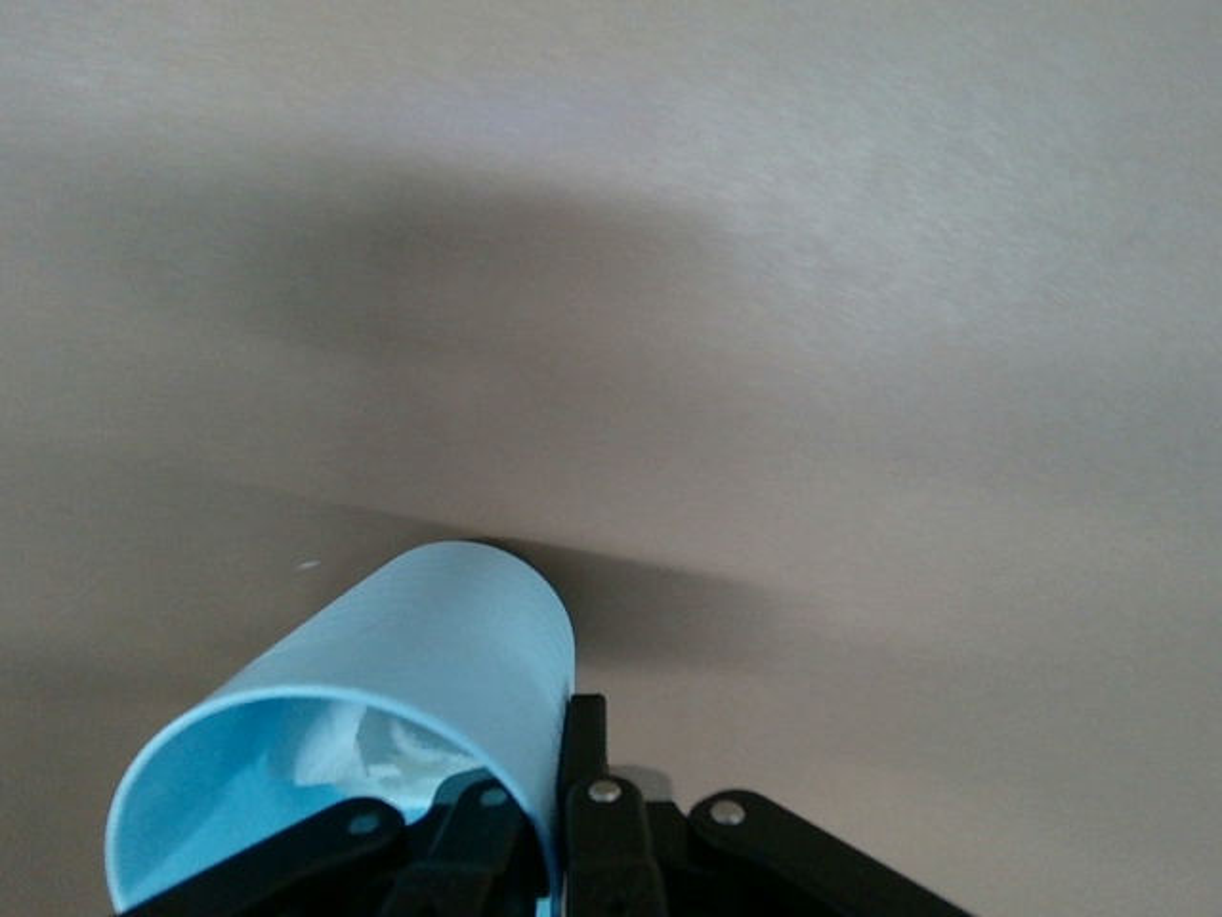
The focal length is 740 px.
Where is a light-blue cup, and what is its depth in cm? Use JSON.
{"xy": [430, 677], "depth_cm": 12.1}
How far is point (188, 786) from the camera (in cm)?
13.2
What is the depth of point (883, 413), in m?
0.18
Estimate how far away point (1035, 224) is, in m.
0.16
